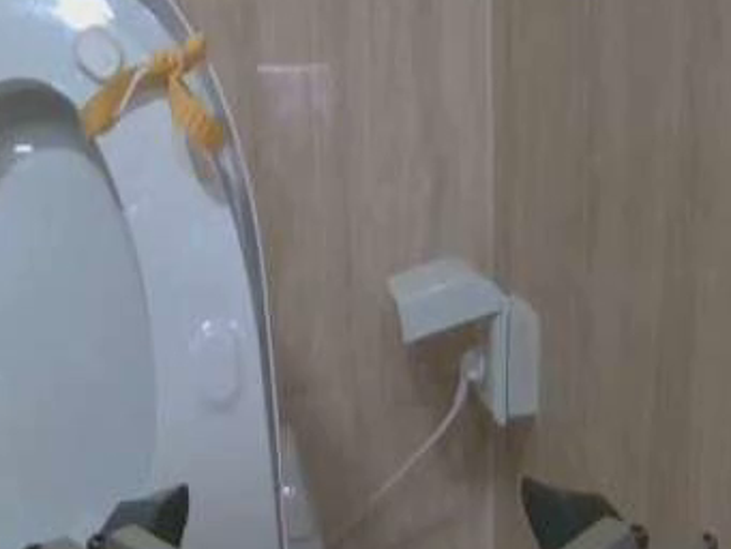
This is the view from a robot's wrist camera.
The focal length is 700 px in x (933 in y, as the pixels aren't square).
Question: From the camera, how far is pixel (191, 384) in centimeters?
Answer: 50.2

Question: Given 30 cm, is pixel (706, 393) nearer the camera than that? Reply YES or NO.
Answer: NO

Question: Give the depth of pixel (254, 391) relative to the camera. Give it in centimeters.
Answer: 50.4

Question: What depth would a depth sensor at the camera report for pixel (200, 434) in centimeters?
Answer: 50.1

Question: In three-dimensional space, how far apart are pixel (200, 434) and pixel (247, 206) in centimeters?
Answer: 13.2

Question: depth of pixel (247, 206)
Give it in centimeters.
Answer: 52.3

